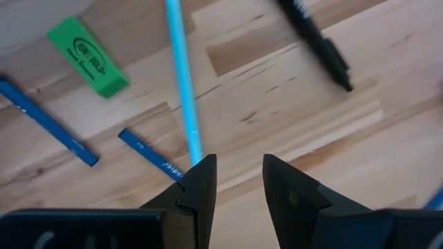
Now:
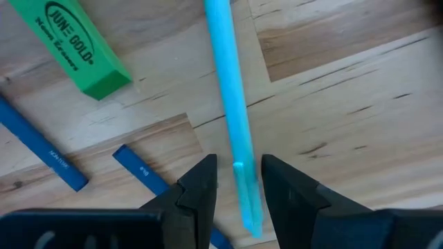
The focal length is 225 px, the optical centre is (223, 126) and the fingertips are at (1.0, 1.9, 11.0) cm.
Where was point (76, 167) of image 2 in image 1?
[90, 148]
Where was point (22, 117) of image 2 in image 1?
[48, 116]
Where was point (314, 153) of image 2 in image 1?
[249, 119]
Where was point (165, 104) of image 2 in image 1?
[152, 97]
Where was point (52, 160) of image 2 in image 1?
[72, 144]
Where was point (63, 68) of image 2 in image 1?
[84, 78]
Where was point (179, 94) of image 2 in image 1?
[161, 90]
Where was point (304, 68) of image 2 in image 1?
[236, 67]
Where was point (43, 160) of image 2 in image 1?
[66, 145]
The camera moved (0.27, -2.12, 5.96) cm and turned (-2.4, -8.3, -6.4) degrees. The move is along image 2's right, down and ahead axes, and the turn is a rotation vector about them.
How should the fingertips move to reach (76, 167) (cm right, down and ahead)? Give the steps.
In image 1: (90, 148)
Lens distortion: small
With the camera's turn undone = (90, 148) rotated by (2.4, 8.3, 6.4) degrees = (130, 125)
Parallax in x = 130 - 76 = 54 px
Pixels from centre = 130 - 223 = -93 px
Depth = (focal length · move right - pixels from centre · move ahead) / parallax = (225 · 0.27 - (-93) · 5.96) / 54 = (60.75 - (-554.28)) / 54 = 615.03 / 54 = 11.4 cm
Right of the camera = (x - centre x) · depth / focal length = (76 - 223) · 11.4 / 225 = -7.4 cm
Down from the camera = (y - centre y) · depth / focal length = (167 - 126) · 11.4 / 225 = 2.1 cm
Offset = (right, down, depth) - fingertips = (-7.4, 2.1, 11.4) - (1.0, 1.9, 11.0) = (-8.4, 0.2, 0.4) cm
Between the fingers? no
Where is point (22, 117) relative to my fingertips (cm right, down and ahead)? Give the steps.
In image 1: (48, 116)
Lens distortion: small
With the camera's turn undone = (48, 116) rotated by (2.4, 8.3, 6.4) degrees = (97, 92)
Parallax in x = 97 - 22 = 75 px
Pixels from centre = 97 - 223 = -126 px
Depth = (focal length · move right - pixels from centre · move ahead) / parallax = (225 · 0.27 - (-126) · 5.96) / 75 = (60.75 - (-750.96)) / 75 = 811.71 / 75 = 10.8 cm
Right of the camera ≈ -9.8 cm
Down from the camera ≈ -0.4 cm
Offset = (right, down, depth) - fingertips = (-9.8, -0.4, 10.8) - (1.0, 1.9, 11.0) = (-10.8, -2.3, -0.2) cm
Between the fingers? no
